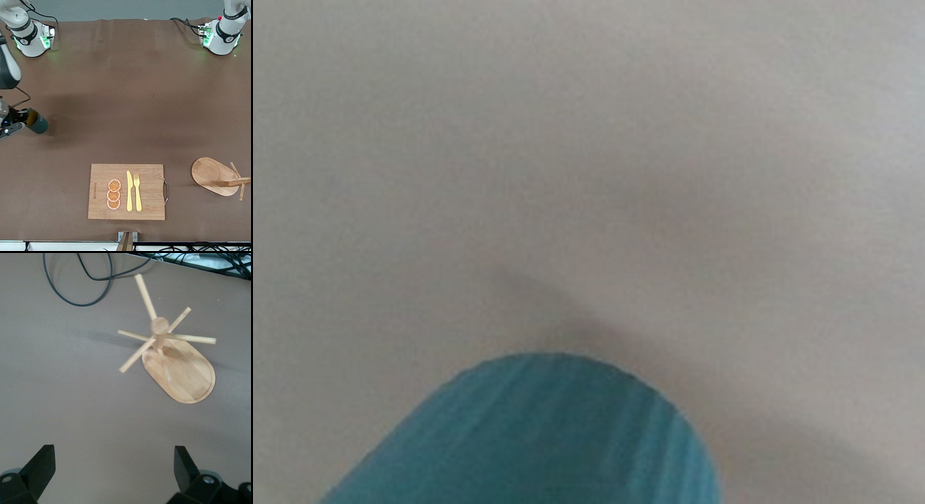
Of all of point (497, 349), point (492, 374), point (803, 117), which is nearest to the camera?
point (492, 374)

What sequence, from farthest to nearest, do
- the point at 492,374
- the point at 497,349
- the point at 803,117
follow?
the point at 497,349
the point at 803,117
the point at 492,374

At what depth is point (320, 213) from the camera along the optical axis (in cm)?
31.2

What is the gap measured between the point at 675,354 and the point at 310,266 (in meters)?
0.114

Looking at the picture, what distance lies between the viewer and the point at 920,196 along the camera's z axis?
0.264m

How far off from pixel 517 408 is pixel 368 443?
142 mm

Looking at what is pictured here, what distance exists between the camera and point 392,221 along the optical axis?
30.6 centimetres

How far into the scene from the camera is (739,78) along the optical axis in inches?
10.82

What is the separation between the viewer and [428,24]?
29.7 cm

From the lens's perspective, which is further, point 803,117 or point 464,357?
point 464,357

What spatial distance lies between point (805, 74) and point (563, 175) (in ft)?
0.242

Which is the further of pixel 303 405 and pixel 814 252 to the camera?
pixel 303 405

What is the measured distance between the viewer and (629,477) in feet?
0.574

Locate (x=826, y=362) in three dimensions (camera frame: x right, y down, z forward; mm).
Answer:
(68, 31, 276)

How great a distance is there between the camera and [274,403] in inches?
12.72

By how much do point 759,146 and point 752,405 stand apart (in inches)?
2.91

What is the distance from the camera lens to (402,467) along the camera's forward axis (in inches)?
6.47

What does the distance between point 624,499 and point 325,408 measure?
0.575 ft

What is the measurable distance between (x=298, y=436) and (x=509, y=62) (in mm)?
134

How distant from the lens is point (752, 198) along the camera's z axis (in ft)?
0.909

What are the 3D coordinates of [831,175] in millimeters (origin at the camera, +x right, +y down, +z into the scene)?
(67, -21, 270)

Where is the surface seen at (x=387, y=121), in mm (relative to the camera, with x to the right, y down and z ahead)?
(-56, -36, 303)

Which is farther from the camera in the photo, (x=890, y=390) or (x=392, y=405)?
(x=392, y=405)
